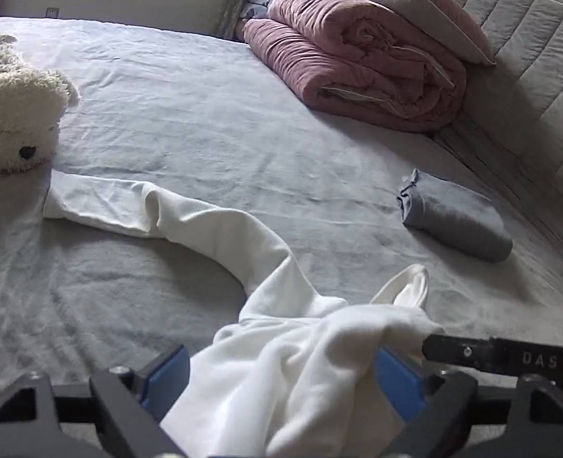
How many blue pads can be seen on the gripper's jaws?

There are two blue pads.

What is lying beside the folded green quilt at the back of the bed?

The folded quilt at the back of the bed is pink, not green.

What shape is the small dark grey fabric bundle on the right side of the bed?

A rolled-up cylinder

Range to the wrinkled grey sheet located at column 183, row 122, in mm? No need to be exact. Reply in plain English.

616 millimetres, roughly.

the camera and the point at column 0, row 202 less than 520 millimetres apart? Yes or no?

Yes

